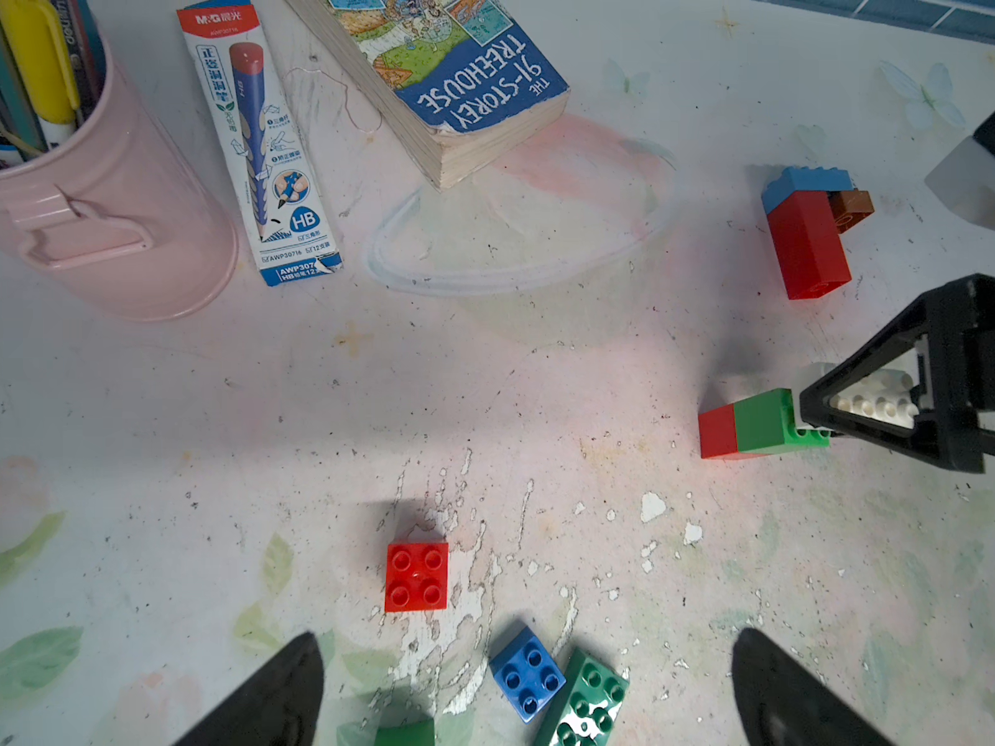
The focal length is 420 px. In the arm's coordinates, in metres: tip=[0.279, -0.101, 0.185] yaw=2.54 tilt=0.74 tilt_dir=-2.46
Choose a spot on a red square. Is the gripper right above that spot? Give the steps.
Red square: at (418, 563)
Where the gripper would land: (458, 554)
Offset right in the picture: about -0.024 m
Offset up in the picture: about -0.001 m
Picture right, in the arm's axes = (cos(yaw), sin(yaw)) = (cos(2.54), sin(2.54)) = (-0.824, 0.566)
Picture up, in the arm's axes = (-sin(yaw), cos(yaw)) = (-0.566, -0.824)
Move = offset right * picture right + offset up * picture up = -0.024 * (-0.824, 0.566) + (-0.001) * (-0.566, -0.824) = (0.020, -0.013) m
New position = tip + move = (0.279, -0.101) + (0.020, -0.013) = (0.299, -0.114) m
Distance to move = sqrt(0.020^2 + (-0.013)^2) = 0.024 m
Lined up (within 0.02 m)? 0.024 >= 0.02, so no
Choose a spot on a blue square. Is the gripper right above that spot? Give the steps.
Blue square: at (525, 672)
Where the gripper would land: (458, 554)
Offset right in the picture: about 0.040 m
Offset up in the picture: about -0.060 m
Picture right, in the arm's axes = (cos(yaw), sin(yaw)) = (cos(2.54), sin(2.54)) = (-0.824, 0.566)
Picture up, in the arm's axes = (-sin(yaw), cos(yaw)) = (-0.566, -0.824)
Move = offset right * picture right + offset up * picture up = 0.040 * (-0.824, 0.566) + (-0.060) * (-0.566, -0.824) = (0.001, 0.072) m
New position = tip + move = (0.279, -0.101) + (0.001, 0.072) = (0.280, -0.029) m
Distance to move = sqrt(0.001^2 + 0.072^2) = 0.072 m
Lined up (within 0.02 m)? 0.072 >= 0.02, so no
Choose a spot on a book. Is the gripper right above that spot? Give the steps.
Book: at (447, 66)
Where the gripper would land: (458, 554)
Offset right in the picture: about -0.021 m
Offset up in the picture: about 0.311 m
Picture right, in the arm's axes = (cos(yaw), sin(yaw)) = (cos(2.54), sin(2.54)) = (-0.824, 0.566)
Picture up, in the arm's axes = (-sin(yaw), cos(yaw)) = (-0.566, -0.824)
Move = offset right * picture right + offset up * picture up = -0.021 * (-0.824, 0.566) + 0.311 * (-0.566, -0.824) = (-0.159, -0.268) m
New position = tip + move = (0.279, -0.101) + (-0.159, -0.268) = (0.120, -0.369) m
Distance to move = sqrt((-0.159)^2 + (-0.268)^2) = 0.312 m
Lined up (within 0.02 m)? 0.312 >= 0.02, so no
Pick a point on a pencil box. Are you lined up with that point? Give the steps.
Pencil box: at (273, 177)
Where the gripper would land: (458, 554)
Offset right in the picture: about -0.126 m
Offset up in the picture: about 0.220 m
Picture right, in the arm's axes = (cos(yaw), sin(yaw)) = (cos(2.54), sin(2.54)) = (-0.824, 0.566)
Picture up, in the arm's axes = (-sin(yaw), cos(yaw)) = (-0.566, -0.824)
Move = offset right * picture right + offset up * picture up = -0.126 * (-0.824, 0.566) + 0.220 * (-0.566, -0.824) = (-0.021, -0.253) m
New position = tip + move = (0.279, -0.101) + (-0.021, -0.253) = (0.258, -0.354) m
Distance to move = sqrt((-0.021)^2 + (-0.253)^2) = 0.254 m
Lined up (within 0.02 m)? 0.254 >= 0.02, so no
